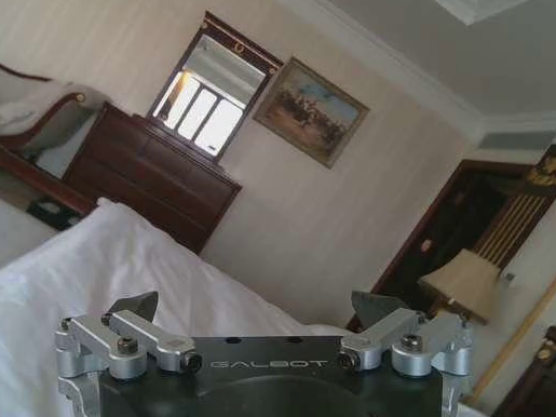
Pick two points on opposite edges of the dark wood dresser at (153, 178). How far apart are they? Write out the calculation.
True size ≈ 114.0 cm
Endpoints: (85, 139), (221, 218)
Size in pixels = sqrt((221 - 85)^2 + (218 - 139)^2) = 157 px
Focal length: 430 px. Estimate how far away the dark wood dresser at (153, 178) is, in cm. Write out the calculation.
Distance from the camera = focal length * true size / size in pixels = 430 * 114.0 / 157 = 312.2 cm
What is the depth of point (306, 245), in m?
3.761
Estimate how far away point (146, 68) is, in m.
3.450
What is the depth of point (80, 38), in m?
3.381
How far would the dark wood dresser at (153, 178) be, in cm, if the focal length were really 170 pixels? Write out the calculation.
Distance from the camera = focal length * true size / size in pixels = 170 * 114.0 / 157 = 123.4 cm
